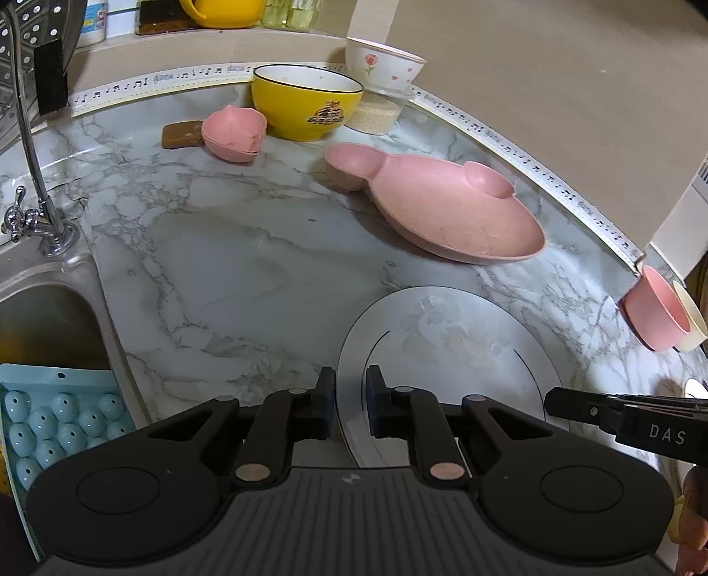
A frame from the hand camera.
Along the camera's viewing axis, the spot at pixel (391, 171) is 31.2 centimeters out.
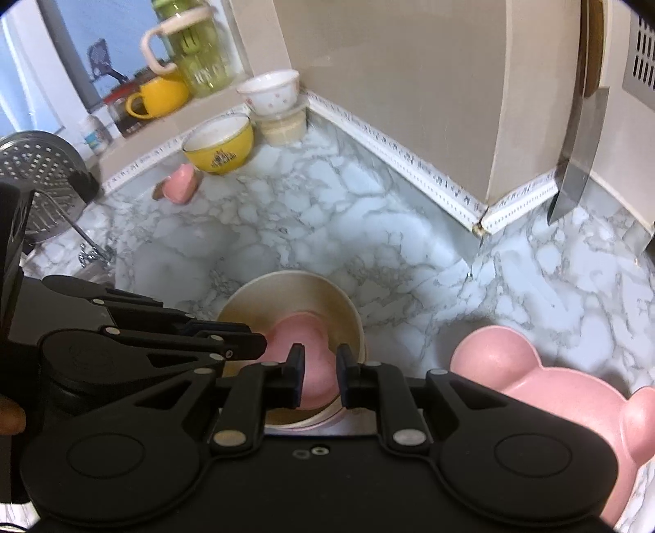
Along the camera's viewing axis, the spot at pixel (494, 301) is 27.9 centimeters out.
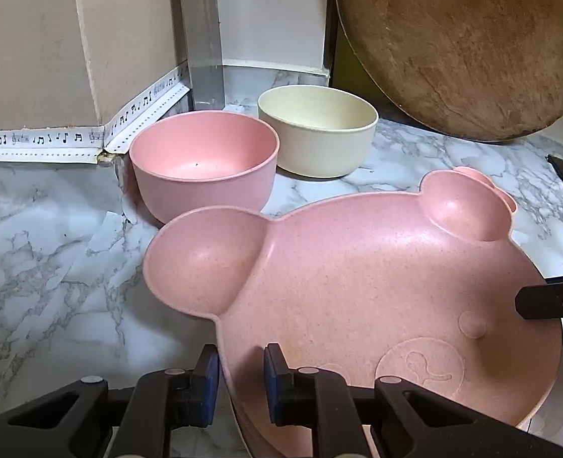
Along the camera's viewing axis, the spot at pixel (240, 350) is 15.3 centimeters out.
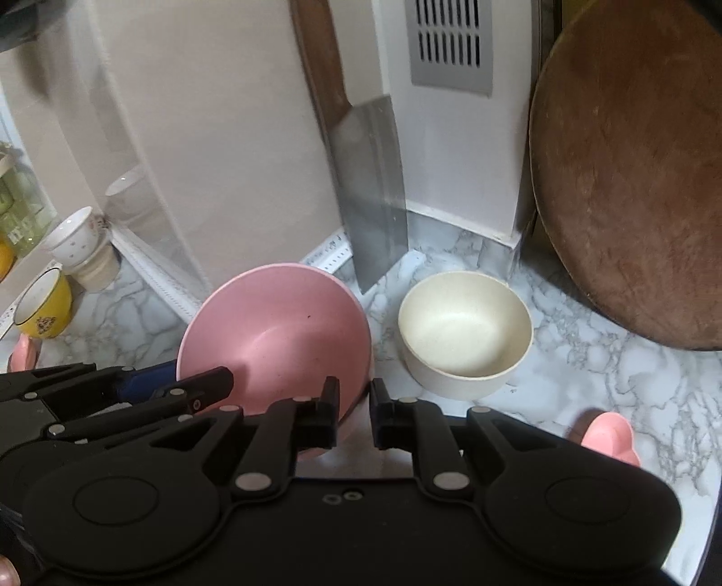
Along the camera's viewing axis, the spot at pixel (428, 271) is 37.9 centimeters out.
